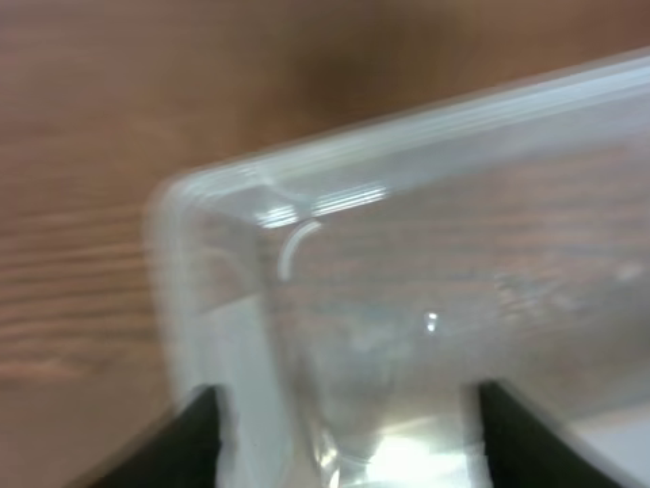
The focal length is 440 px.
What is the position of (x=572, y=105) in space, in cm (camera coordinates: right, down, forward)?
(14.8, -8.3, 24.9)

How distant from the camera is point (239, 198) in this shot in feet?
0.871

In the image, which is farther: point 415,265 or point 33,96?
point 33,96

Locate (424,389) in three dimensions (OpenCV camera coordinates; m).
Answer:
(0.059, 0.085, 0.253)

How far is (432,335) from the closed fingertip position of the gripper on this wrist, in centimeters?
16.9

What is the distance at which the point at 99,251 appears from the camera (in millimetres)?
273

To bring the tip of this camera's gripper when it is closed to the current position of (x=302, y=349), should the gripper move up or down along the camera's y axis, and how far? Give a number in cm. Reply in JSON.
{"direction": "down", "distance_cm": 2.8}

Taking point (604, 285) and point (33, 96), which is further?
point (33, 96)

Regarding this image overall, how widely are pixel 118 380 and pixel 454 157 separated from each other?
0.237 metres

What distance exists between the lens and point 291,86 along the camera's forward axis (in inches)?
10.40

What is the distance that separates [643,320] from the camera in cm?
24.2

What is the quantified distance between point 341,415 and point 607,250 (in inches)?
7.28

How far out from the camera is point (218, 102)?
26.8 cm

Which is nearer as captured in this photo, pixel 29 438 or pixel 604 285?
pixel 604 285

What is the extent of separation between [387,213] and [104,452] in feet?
0.714

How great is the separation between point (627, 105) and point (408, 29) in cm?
14.0

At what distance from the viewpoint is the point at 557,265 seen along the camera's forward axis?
0.812ft

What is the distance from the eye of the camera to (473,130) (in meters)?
0.254

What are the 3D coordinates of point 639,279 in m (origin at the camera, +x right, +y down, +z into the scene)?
(0.187, 0.021, 0.243)

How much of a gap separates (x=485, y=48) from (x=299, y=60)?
0.111m

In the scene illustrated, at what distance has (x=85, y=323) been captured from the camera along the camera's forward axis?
0.272 meters

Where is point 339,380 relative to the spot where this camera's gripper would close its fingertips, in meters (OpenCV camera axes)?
(0.000, 0.046, 0.163)

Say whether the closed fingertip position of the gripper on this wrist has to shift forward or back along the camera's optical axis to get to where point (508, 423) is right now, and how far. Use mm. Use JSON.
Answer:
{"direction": "back", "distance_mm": 20}

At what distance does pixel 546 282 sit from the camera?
248mm

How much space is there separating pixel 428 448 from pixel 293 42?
253 millimetres
